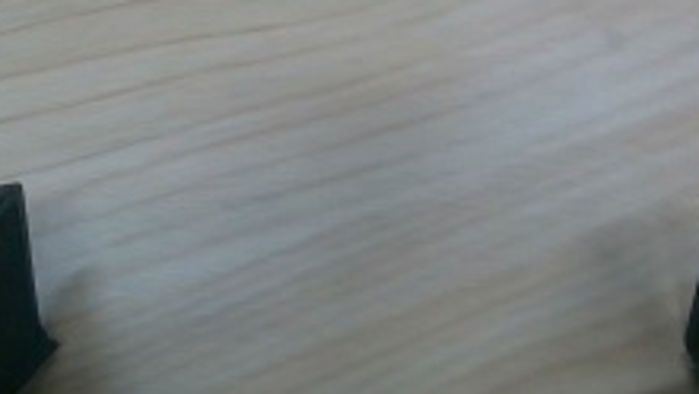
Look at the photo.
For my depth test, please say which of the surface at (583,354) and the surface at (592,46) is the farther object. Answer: The surface at (592,46).
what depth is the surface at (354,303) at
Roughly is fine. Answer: ~4 inches.
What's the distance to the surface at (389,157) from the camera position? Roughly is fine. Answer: ~4 inches.
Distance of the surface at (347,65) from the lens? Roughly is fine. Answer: ~5 inches.
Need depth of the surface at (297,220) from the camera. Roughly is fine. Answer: ~4 inches.
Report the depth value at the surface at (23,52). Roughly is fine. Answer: ~5 inches.
